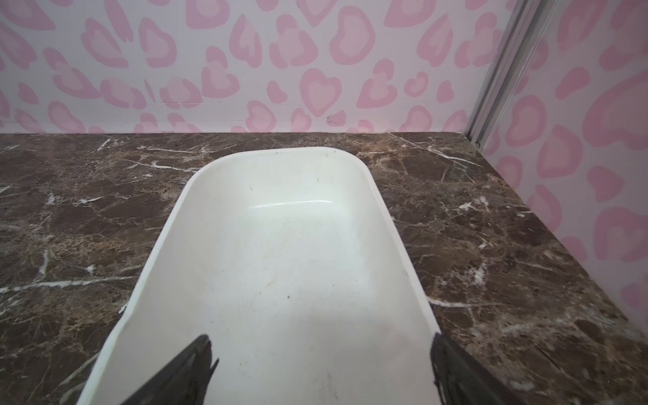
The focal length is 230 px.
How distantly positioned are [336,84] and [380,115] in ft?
0.32

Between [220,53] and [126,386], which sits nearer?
[126,386]

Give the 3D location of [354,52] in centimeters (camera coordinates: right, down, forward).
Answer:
(5.5, -22.7, 36.8)

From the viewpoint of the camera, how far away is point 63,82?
0.40 meters

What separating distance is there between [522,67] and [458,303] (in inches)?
14.42

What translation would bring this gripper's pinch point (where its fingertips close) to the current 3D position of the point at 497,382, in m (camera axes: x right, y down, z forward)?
(0.051, -0.001, -0.028)

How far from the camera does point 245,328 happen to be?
0.18 meters

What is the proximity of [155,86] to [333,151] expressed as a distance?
376 mm

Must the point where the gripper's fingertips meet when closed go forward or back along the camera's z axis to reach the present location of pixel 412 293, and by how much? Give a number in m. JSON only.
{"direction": "forward", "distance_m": 0.032}

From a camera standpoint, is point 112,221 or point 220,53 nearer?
point 112,221

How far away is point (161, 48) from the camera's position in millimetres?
367

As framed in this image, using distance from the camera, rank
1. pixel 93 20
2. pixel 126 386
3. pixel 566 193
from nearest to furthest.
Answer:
pixel 126 386, pixel 566 193, pixel 93 20

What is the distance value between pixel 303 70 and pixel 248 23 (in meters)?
0.10

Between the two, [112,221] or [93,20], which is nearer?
[112,221]

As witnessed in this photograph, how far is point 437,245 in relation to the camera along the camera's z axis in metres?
0.23

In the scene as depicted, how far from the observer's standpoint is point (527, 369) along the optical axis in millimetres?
158

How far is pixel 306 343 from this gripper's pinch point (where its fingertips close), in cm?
9.0

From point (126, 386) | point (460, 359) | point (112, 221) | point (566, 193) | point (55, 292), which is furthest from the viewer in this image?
point (566, 193)

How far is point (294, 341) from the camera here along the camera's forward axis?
0.564ft

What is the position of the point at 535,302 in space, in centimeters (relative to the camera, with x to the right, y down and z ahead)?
(18.1, 7.9, 19.1)

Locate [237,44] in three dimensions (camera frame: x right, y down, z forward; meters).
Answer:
(-0.133, -0.236, 0.363)

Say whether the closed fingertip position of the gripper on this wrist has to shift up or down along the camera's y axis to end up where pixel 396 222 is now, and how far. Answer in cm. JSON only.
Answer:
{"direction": "up", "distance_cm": 3.0}

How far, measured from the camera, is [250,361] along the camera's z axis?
16.3 centimetres

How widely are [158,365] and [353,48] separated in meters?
0.42

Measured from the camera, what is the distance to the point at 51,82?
0.40 metres

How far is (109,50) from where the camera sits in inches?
14.55

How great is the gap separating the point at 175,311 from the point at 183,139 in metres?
0.33
